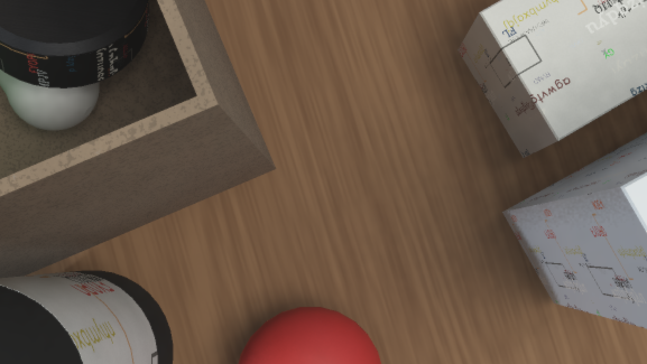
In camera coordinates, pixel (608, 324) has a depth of forty-seven centimetres.
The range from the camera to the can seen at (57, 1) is forty-one centimetres.
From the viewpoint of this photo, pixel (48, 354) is twenty-nine centimetres away.
